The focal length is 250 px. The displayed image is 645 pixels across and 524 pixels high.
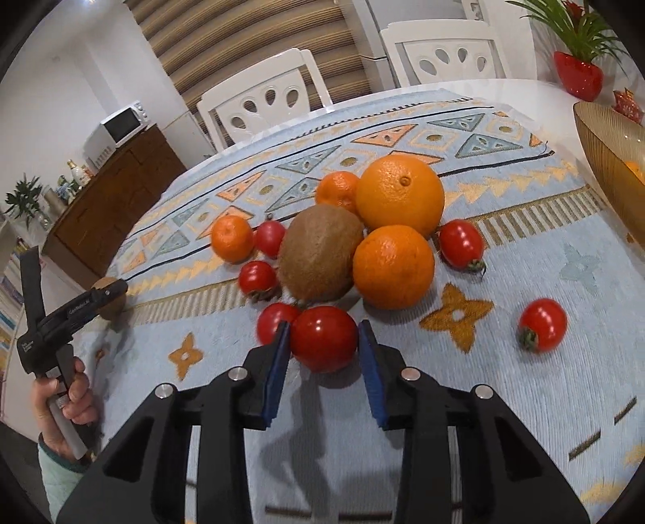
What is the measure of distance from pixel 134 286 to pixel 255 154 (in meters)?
0.27

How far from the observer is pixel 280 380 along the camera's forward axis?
89 millimetres

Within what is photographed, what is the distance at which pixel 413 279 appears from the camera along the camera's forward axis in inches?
4.59

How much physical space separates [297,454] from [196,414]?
0.236 ft

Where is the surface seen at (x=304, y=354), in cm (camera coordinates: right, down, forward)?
(-0.9, 4.1, 11.1)

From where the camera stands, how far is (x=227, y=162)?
0.41 meters

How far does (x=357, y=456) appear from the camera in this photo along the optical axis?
9.5 cm

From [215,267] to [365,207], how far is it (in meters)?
0.16

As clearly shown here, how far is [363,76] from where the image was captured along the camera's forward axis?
1283 mm

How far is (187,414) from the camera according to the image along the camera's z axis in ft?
0.20

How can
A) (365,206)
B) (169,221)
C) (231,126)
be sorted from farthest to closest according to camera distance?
(231,126), (169,221), (365,206)

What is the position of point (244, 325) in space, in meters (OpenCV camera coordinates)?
(-0.057, 0.043, 0.170)

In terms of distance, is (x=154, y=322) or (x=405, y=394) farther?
(x=154, y=322)

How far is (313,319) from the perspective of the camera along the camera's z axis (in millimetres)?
114

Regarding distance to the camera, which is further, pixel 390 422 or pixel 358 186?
pixel 358 186

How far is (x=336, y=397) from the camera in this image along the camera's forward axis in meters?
0.12

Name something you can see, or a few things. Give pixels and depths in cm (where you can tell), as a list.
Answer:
- amber ribbed bowl [604,161]
- red tomato [324,336]: 10.9 cm
- plant [578,76]

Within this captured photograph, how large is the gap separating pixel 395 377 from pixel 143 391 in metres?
0.22
